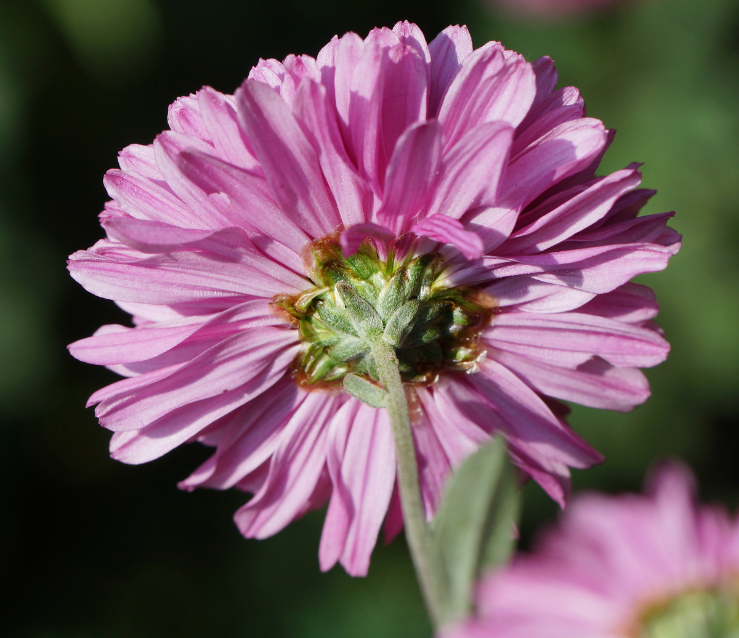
Is the green leaf at pixel [476, 521] in excess of 0.2 metres from the lens? Return a boolean. False
I'd like the distance from the camera to the point at [259, 388]. (in metres) 0.122 metres
How much greater is the camera distance to the pink petal at pixel [202, 378] than to the point at [461, 534], in metres? 0.026 metres
is the flower stalk closer than 0.06 metres to the camera
Return a boolean. False
Estimate, in the real 3D scene, the distance from the pink petal at pixel [202, 378] to the green leaf at pixel [476, 521]. (in metres) 0.037 metres
Give me the direct distance from the flower stalk at pixel [411, 487] to the chrysanthemum indicum specimen at pixel [371, 257]. (in metres) 0.028 metres
